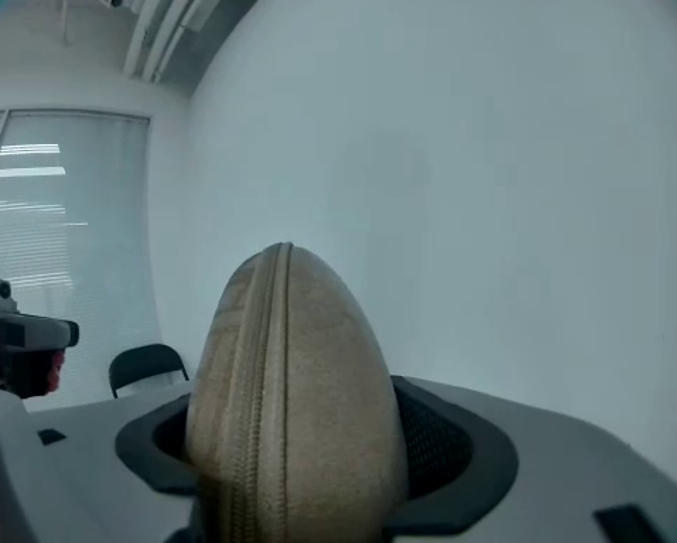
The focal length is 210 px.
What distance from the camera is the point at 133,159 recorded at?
964 millimetres

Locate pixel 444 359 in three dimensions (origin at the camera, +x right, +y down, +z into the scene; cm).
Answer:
(21.1, 17.2, 38.7)

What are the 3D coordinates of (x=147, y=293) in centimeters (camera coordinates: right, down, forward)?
(-119.2, 13.8, 103.5)

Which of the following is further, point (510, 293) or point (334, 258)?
point (334, 258)

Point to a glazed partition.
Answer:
(45, 246)

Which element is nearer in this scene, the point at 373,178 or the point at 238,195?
the point at 373,178

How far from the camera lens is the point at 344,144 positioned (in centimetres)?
47.1

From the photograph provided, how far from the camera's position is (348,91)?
44.6cm

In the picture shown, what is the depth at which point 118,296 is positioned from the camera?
88.4 cm

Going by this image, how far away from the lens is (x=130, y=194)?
96.5cm

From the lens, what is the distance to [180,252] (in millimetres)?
1196

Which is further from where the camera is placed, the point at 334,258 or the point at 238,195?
the point at 238,195

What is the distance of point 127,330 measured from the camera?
907 mm

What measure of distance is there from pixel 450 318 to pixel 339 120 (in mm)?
511

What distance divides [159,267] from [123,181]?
0.638 meters

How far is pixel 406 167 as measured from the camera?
0.397m

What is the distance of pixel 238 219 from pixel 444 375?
0.816 m

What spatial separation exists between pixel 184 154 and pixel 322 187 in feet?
4.485
